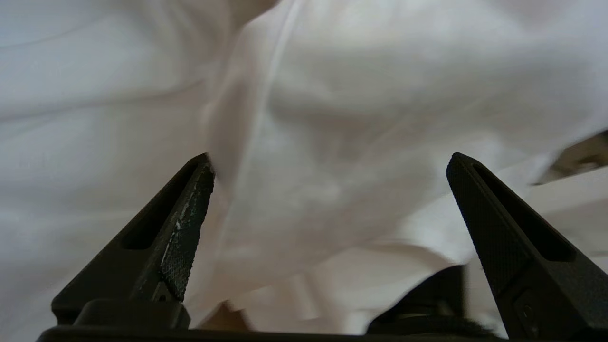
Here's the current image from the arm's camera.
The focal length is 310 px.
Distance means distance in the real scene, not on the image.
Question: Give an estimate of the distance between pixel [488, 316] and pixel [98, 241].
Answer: 41.4 cm

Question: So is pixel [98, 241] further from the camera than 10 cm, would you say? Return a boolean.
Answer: true

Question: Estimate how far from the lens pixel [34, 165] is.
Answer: 13.0 cm

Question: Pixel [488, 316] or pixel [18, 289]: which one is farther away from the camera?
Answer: pixel [488, 316]

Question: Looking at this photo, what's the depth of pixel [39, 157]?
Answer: 13.2 cm

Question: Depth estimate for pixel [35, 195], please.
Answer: 12.9 cm

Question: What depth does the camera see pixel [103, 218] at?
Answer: 14.3 cm

